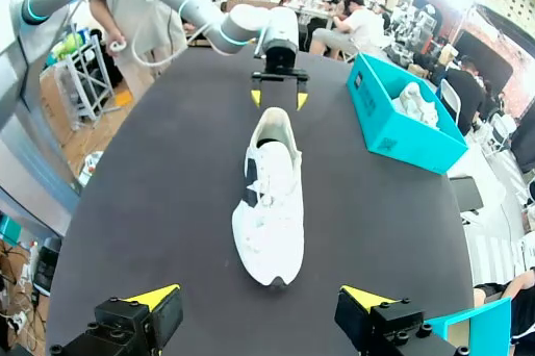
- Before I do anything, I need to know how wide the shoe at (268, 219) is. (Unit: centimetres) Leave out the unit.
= 9.0
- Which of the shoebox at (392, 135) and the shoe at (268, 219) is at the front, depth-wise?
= shoe
